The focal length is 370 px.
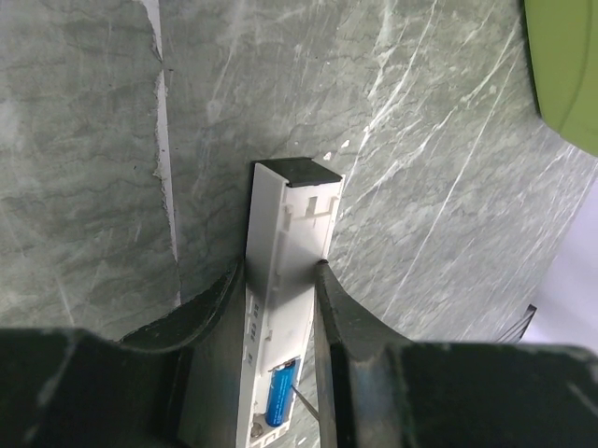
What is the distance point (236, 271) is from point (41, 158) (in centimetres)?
6.6

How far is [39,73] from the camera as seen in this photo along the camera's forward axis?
0.085 meters

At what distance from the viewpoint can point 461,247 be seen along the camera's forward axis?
0.300 m

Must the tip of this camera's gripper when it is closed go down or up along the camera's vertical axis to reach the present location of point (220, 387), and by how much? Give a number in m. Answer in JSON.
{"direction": "down", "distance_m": 0.019}

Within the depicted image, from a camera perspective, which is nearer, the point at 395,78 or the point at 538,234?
the point at 395,78

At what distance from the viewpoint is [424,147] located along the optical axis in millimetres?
200

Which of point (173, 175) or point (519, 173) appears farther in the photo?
point (519, 173)

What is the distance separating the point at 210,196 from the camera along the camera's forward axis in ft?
0.424

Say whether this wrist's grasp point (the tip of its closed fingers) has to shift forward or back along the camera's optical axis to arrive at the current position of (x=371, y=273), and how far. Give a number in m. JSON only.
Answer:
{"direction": "forward", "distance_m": 0.076}

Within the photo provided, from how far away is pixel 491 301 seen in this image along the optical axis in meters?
0.441

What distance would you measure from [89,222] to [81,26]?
0.171ft

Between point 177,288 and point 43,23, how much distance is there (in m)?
0.091

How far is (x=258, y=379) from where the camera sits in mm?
162

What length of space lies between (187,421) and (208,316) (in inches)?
1.08

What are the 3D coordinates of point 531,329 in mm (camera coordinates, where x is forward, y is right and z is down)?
(680, 438, 193)

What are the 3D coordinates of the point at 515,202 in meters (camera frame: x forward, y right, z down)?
(0.335, 0.201, -0.022)

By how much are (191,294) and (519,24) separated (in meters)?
0.226

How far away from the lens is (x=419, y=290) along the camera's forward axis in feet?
0.937

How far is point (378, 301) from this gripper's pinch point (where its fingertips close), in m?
0.122

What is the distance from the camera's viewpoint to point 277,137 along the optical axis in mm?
136

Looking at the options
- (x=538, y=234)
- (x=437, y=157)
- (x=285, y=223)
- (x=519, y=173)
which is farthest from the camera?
(x=538, y=234)

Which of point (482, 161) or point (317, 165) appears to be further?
point (482, 161)

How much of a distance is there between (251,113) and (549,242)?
0.529 meters

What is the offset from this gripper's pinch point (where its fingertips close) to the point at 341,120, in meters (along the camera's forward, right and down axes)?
(0.003, 0.024, -0.062)

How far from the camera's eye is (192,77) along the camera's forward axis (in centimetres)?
10.7

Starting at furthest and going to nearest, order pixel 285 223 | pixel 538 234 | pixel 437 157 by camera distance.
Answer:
pixel 538 234 → pixel 437 157 → pixel 285 223

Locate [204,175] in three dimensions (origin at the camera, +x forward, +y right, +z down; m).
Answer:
(0.124, -0.032, -0.017)
